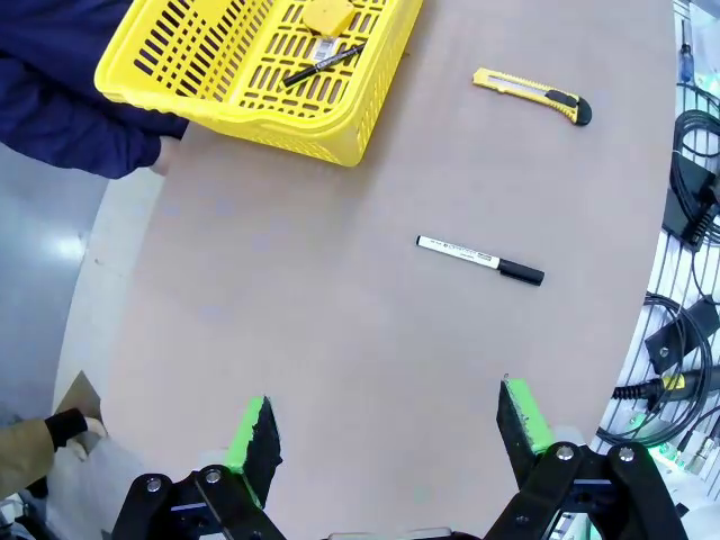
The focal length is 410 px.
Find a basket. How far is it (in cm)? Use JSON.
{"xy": [208, 62], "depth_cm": 40.4}
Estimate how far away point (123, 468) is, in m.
1.447
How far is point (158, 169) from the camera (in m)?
0.692
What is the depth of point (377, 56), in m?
0.255
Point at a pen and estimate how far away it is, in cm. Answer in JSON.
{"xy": [308, 72], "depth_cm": 44.3}
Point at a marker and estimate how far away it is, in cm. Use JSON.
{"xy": [509, 269], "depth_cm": 39.7}
